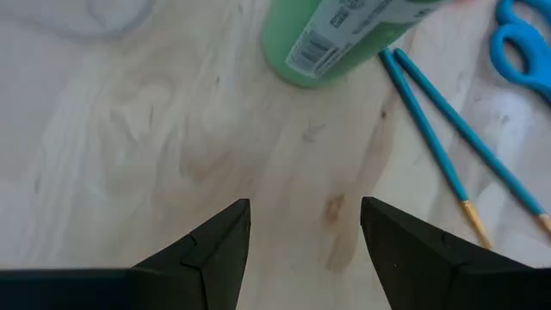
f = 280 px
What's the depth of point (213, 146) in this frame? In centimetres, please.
About 13.5 cm.

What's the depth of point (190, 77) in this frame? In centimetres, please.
About 13.3 cm.

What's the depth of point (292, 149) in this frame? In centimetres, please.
About 14.4 cm.

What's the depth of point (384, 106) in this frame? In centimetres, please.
About 15.6 cm.

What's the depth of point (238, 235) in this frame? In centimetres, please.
About 8.5 cm.

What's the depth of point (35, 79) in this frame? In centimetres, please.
About 11.9 cm.

